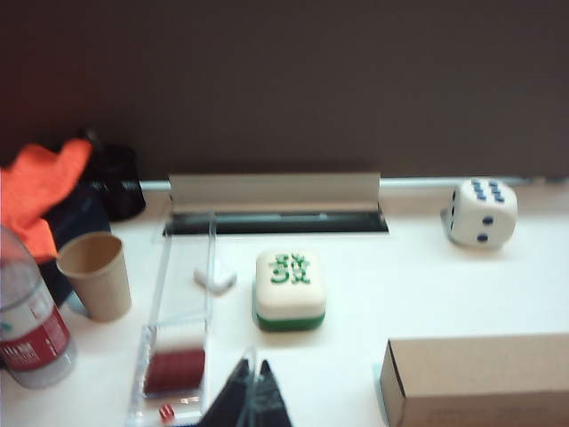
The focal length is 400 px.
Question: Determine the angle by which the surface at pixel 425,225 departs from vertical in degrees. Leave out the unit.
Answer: 90

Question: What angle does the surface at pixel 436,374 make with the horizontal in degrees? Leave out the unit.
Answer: 1

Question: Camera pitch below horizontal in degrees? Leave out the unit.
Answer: 36

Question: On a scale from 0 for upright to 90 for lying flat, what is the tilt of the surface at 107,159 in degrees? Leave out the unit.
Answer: 89

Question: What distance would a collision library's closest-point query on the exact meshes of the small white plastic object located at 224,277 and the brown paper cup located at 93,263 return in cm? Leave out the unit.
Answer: 8

